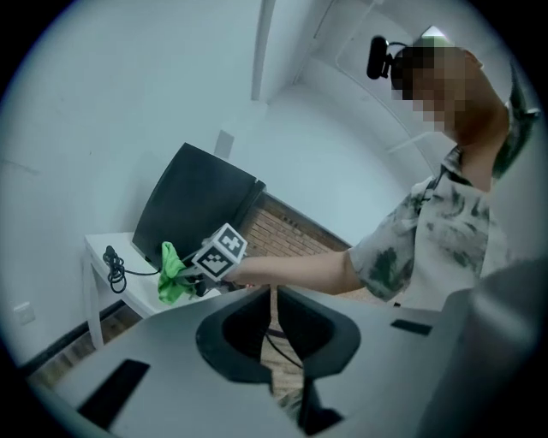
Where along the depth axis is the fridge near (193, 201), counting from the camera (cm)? 40.0 cm
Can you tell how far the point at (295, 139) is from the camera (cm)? 124.6 cm
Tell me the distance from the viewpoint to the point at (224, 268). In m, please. 0.223 m
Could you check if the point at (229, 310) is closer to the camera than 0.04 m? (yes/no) no
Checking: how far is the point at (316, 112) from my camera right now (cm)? 131.8 cm
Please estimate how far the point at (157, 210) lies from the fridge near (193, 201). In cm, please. 16.1 cm
